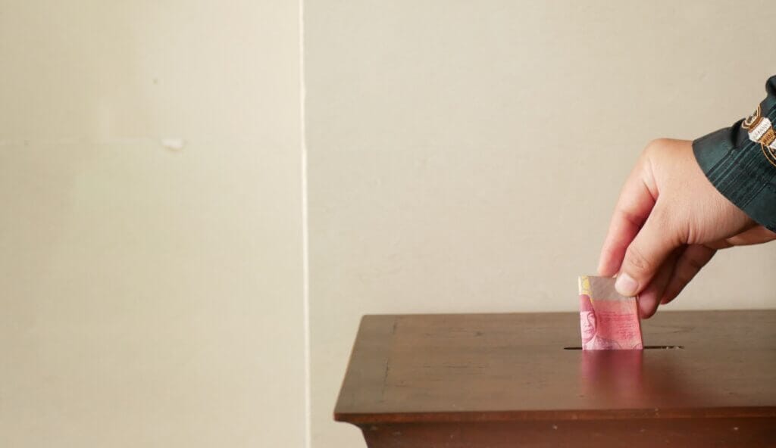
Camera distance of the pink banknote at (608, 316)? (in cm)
79.5 cm
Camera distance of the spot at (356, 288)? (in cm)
97.8 cm
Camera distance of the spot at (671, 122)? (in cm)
96.6 cm
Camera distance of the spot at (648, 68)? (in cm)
96.2 cm
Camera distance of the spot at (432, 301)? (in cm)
98.1 cm
